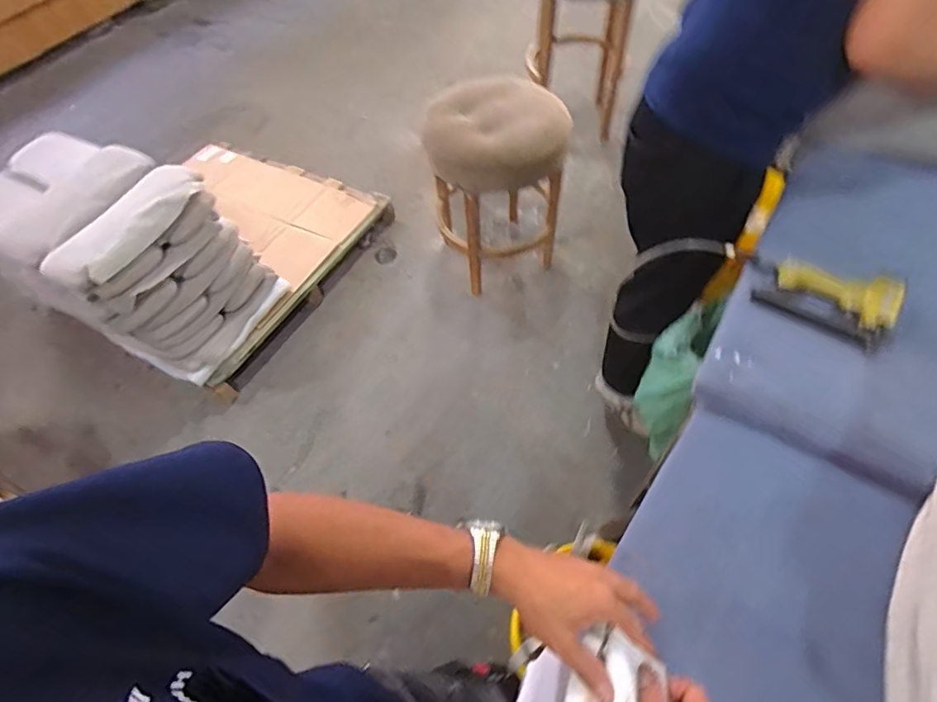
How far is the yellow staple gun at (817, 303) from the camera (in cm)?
81.2
